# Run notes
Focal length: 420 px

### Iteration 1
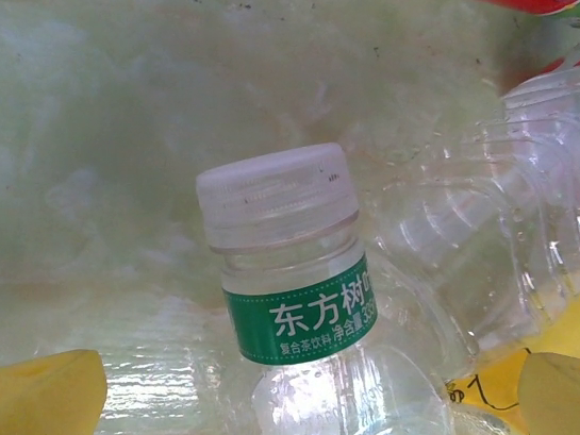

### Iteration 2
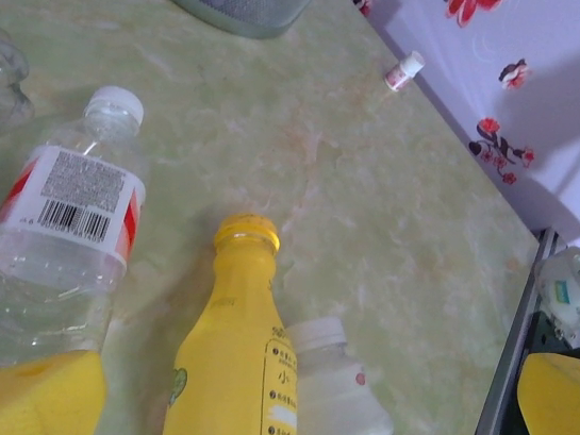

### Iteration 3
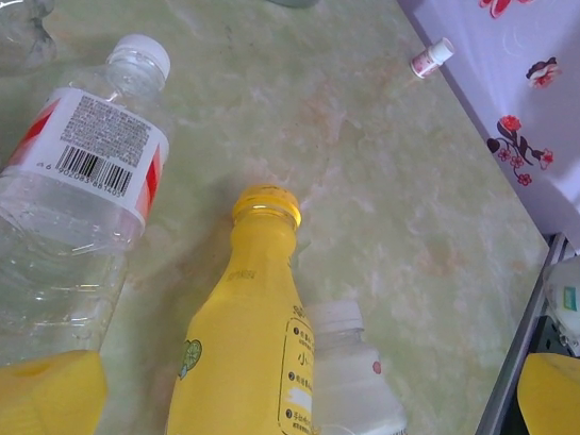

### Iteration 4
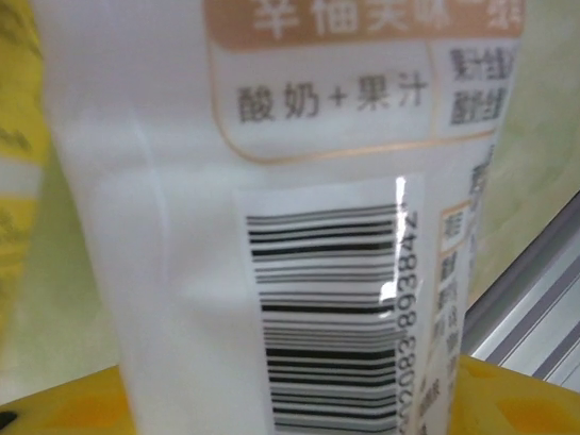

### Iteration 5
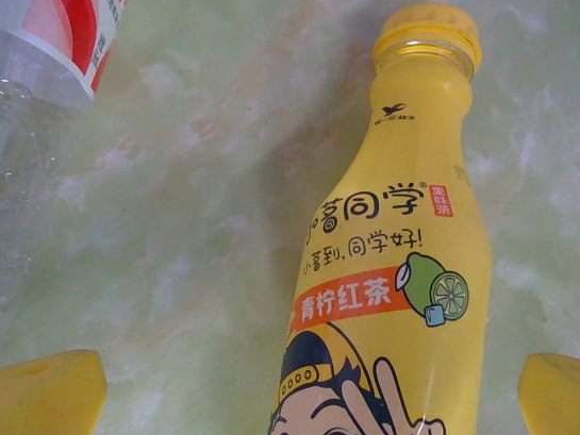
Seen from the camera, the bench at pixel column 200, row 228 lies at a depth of 172 mm.
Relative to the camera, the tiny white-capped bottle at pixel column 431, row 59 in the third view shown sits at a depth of 529 mm.
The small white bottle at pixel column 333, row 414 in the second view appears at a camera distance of 229 mm.
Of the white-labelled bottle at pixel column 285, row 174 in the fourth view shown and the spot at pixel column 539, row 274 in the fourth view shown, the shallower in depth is the white-labelled bottle at pixel column 285, row 174 in the fourth view shown.
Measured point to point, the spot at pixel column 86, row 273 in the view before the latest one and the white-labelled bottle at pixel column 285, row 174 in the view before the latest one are 112 mm apart.
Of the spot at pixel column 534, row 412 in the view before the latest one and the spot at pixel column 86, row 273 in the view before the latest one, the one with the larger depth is the spot at pixel column 86, row 273 in the view before the latest one.
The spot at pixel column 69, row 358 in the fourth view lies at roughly 141 mm from the camera.
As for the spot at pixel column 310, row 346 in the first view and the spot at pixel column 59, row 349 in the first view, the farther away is the spot at pixel column 59, row 349 in the first view.
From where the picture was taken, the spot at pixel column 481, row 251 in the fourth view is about 178 mm away.
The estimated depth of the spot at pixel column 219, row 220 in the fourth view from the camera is 51 mm.
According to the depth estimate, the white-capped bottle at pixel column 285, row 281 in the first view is 97 mm from the camera.
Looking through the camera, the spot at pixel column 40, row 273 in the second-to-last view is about 134 mm away.
